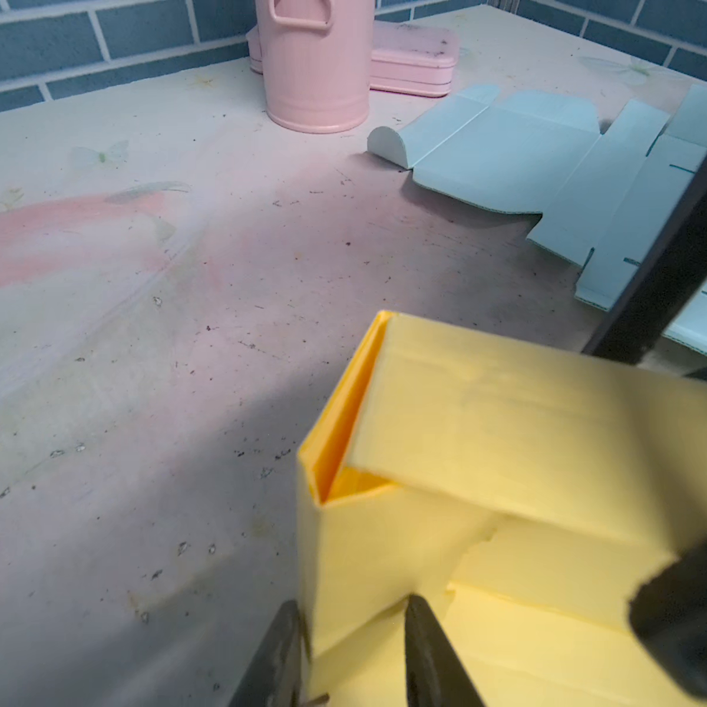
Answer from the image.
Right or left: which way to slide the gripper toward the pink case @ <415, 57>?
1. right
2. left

1. right

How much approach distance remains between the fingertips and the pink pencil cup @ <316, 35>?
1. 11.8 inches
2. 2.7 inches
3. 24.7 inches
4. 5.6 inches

1. 11.8 inches

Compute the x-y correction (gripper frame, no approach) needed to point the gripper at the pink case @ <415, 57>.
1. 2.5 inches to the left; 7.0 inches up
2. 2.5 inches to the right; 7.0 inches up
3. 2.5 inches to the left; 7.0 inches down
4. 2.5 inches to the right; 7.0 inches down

2. 2.5 inches to the right; 7.0 inches up

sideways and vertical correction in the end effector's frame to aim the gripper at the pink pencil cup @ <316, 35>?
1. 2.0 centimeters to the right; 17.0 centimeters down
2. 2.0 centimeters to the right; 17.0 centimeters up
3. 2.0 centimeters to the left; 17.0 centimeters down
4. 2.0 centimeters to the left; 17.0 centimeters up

4. 2.0 centimeters to the left; 17.0 centimeters up

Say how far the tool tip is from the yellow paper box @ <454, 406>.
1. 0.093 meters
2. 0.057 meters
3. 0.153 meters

2. 0.057 meters

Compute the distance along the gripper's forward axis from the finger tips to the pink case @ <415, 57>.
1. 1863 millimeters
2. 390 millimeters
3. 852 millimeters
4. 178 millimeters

2. 390 millimeters

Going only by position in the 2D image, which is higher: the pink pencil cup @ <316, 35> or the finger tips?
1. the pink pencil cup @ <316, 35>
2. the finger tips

1. the pink pencil cup @ <316, 35>

